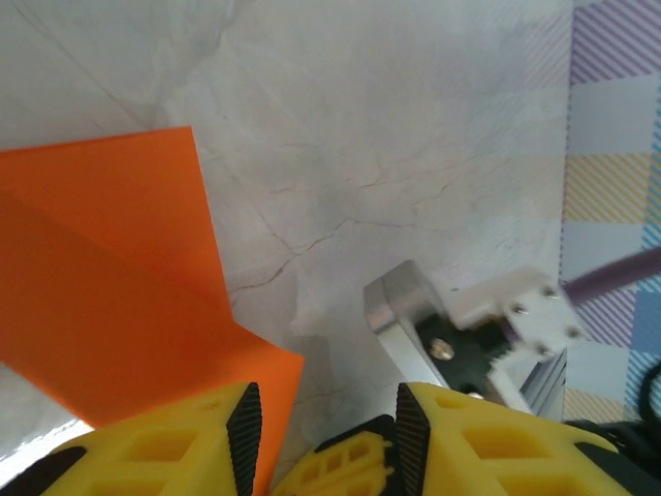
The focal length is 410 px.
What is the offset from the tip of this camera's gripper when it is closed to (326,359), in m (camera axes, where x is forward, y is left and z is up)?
(0.096, 0.000, -0.016)

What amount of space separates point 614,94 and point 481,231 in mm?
313

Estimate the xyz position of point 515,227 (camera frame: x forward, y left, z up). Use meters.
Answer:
(0.369, -0.175, 0.020)

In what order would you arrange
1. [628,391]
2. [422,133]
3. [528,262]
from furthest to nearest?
[628,391] → [528,262] → [422,133]

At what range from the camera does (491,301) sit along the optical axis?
0.115 meters

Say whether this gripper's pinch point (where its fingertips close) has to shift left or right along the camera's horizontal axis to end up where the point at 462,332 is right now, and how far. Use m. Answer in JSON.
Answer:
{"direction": "right", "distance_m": 0.039}

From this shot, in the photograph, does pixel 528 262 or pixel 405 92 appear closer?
pixel 405 92

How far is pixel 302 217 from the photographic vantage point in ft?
0.546

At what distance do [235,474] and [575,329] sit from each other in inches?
3.69

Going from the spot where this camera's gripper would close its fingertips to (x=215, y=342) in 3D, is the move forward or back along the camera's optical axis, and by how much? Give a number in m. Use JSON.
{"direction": "forward", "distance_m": 0.042}

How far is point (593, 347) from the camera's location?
0.563 m

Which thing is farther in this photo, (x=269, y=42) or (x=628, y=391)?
(x=628, y=391)

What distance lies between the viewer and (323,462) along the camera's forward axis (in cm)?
16.9

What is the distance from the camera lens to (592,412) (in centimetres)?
58.8

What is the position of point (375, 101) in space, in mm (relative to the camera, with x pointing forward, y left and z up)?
(194, -24, 71)

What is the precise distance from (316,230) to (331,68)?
68 mm

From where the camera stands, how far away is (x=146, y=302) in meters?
0.118

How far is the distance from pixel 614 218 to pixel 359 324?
0.458 m

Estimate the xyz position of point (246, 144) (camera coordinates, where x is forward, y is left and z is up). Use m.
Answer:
(0.142, 0.028, 0.037)

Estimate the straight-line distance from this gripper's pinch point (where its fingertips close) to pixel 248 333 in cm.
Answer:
6.1

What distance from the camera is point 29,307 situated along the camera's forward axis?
0.097 metres

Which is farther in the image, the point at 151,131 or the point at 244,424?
the point at 151,131

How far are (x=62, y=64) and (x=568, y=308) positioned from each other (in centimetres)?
14.4

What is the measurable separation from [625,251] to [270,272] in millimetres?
526

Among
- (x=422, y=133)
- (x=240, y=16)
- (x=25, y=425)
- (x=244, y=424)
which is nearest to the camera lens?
(x=244, y=424)

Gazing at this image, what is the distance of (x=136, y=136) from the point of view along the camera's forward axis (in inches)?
4.48

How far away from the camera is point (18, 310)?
95mm
